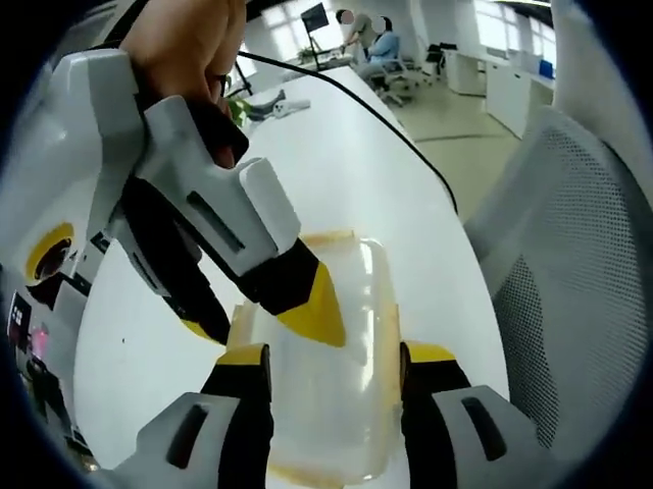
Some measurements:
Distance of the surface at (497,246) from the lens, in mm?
Roughly 191 millimetres from the viewpoint.
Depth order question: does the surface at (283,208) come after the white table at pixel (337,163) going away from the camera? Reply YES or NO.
NO.
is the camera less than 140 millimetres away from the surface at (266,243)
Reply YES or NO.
YES.
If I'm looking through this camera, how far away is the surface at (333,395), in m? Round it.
I'd estimate 0.16 metres.
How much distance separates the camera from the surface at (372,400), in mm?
Roughly 145 millimetres from the viewpoint.
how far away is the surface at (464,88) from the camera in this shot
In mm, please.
2154 millimetres or so.
